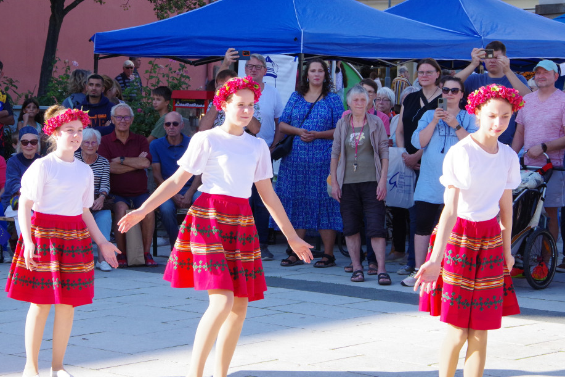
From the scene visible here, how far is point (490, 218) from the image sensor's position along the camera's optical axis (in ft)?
14.6

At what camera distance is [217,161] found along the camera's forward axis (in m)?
4.74

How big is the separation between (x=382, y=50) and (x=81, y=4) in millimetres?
14681

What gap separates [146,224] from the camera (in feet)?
31.3

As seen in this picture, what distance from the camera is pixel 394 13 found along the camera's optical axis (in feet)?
42.2

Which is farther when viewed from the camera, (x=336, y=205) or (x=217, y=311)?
(x=336, y=205)

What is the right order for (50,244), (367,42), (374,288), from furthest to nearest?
(367,42), (374,288), (50,244)

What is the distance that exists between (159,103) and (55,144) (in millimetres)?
5831

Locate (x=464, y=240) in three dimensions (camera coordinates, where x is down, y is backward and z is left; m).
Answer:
(0.25, -4.38, -0.88)

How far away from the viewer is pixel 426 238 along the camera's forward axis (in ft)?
27.4

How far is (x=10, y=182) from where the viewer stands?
9.37 meters

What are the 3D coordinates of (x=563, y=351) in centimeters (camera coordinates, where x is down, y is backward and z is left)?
(107, -598, -185)

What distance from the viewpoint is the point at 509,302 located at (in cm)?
452

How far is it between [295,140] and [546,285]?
290 cm

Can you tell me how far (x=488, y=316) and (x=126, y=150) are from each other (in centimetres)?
621

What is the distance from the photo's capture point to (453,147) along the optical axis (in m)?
4.43

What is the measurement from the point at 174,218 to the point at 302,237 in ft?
4.65

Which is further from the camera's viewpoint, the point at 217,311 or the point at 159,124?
the point at 159,124

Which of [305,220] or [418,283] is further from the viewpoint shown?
[305,220]

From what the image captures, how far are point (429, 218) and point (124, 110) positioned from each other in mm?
3561

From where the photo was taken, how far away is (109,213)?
950 centimetres

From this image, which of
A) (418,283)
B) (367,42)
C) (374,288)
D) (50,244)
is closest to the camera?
(418,283)

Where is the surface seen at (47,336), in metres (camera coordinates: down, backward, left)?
(1.01, -6.15, 1.61)
